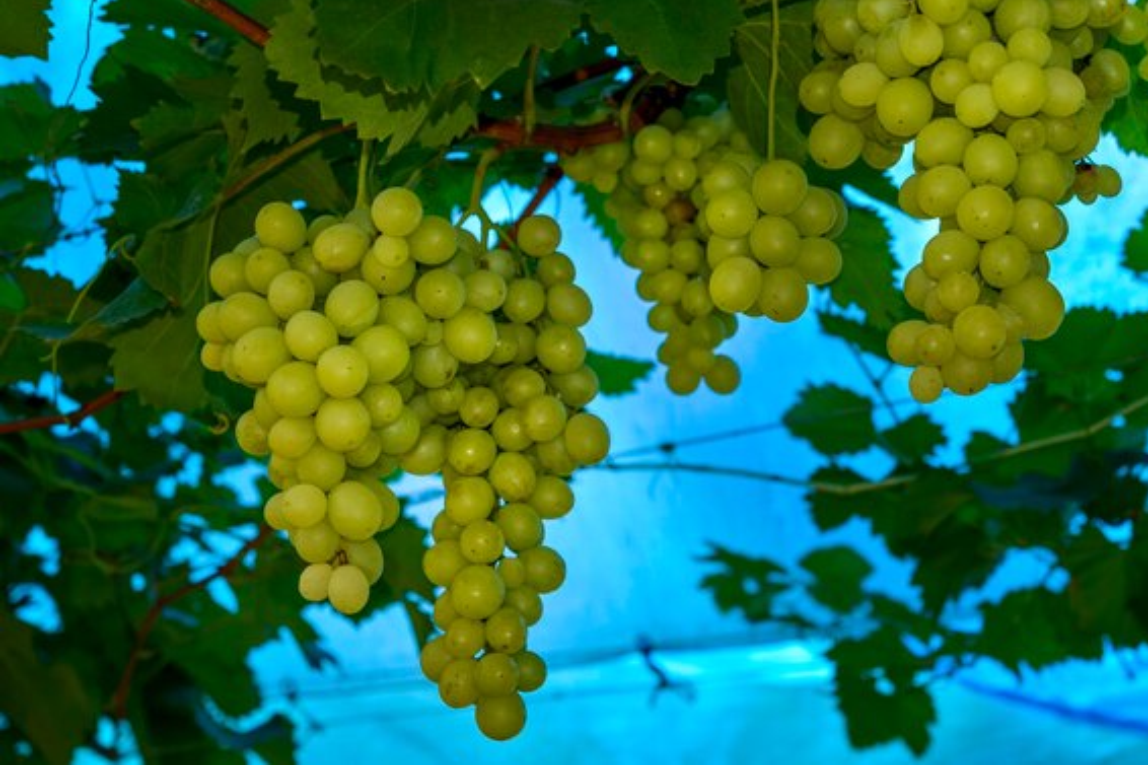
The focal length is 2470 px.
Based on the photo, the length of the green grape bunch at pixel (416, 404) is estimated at 0.191 metres.
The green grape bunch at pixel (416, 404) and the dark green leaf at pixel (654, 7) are 0.166 metres apart.
